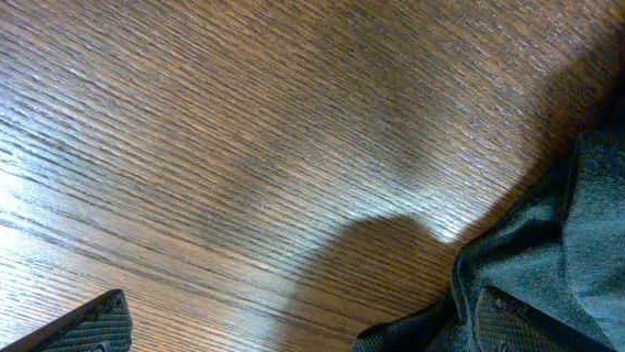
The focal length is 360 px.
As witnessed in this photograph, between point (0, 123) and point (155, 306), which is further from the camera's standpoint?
point (155, 306)

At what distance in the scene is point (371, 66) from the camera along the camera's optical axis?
0.322ft

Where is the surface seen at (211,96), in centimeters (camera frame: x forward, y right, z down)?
(9.8, -2.8, -2.2)

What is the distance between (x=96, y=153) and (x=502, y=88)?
11.9 centimetres

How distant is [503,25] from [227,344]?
0.461 feet

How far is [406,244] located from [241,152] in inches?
2.53

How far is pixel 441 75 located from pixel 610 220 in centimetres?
7.0

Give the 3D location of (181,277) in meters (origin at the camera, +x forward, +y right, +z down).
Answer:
(0.121, -0.045, 0.035)

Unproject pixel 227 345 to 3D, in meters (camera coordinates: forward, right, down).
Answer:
(0.136, -0.033, 0.066)

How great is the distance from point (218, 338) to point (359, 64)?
4.35 inches

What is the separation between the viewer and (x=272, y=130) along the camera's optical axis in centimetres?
10.3

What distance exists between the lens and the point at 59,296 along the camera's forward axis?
0.120 meters

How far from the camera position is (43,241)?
11.1cm

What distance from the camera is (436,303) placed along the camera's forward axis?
5.33 inches

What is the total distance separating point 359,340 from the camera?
13.9cm

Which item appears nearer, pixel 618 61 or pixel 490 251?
pixel 618 61

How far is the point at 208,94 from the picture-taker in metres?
0.098

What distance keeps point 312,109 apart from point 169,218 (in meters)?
0.056

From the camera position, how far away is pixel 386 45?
0.096 metres

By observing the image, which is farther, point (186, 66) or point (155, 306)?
point (155, 306)

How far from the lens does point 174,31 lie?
9.1cm
